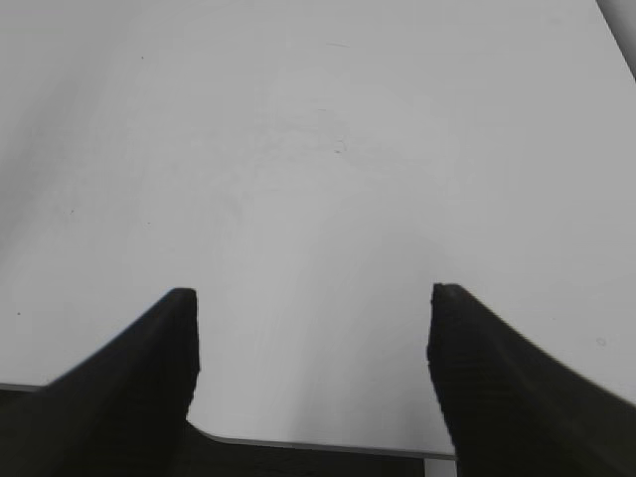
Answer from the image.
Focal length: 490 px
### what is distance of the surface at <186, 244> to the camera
418 millimeters

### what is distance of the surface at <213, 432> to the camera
329 millimeters

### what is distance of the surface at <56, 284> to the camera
397 millimeters

